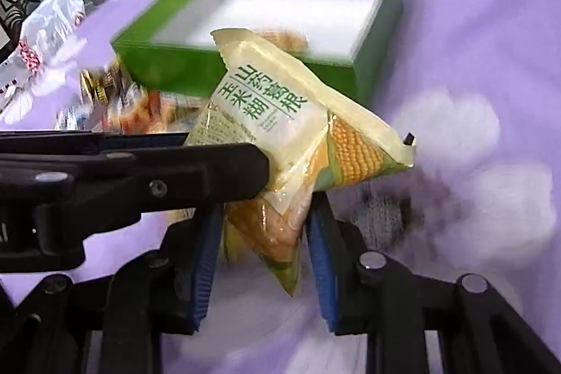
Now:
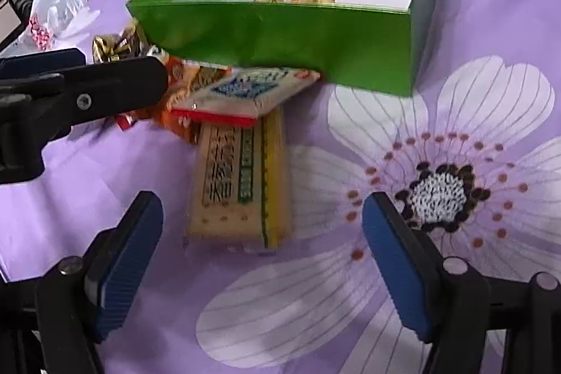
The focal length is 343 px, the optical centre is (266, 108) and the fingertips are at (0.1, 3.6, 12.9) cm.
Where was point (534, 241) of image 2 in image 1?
[471, 262]
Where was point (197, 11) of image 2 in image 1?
[172, 53]
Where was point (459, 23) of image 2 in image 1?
[416, 54]
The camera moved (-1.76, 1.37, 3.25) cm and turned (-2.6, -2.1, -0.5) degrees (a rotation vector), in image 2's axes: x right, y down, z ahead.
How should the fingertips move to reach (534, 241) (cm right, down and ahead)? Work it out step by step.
Same point in image 1: (471, 262)
Lens distortion: too large to triangulate
Depth by eye: about 12.6 cm
Right of the camera: about 13.8 cm
Down from the camera: about 6.9 cm
Offset = (right, down, depth) - fingertips = (13.8, 6.9, 12.6) - (0.1, 3.6, 12.9) = (13.7, 3.3, -0.3) cm
Would the fingertips close on that exact spot? no
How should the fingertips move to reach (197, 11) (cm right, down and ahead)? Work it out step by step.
Same point in image 1: (172, 53)
Lens distortion: small
Corrected for the turn = (172, 53) rotated by (2.6, 2.1, 0.5) degrees = (185, 37)
Shift in y = 37 - 11 = 26 px
Pixels from centre = 37 - 108 = -71 px
Depth = (focal length * move down - pixels from centre * move ahead) / shift = (343 * 1.37 - (-71) * 3.25) / 26 = (469.91 - (-230.75)) / 26 = 700.66 / 26 = 26.9 cm
Right of the camera: about -5.7 cm
Down from the camera: about -8.0 cm
Offset = (right, down, depth) - fingertips = (-5.7, -8.0, 26.9) - (0.1, 3.6, 12.9) = (-5.8, -11.6, 14.0) cm
Would the fingertips close on that exact spot? no
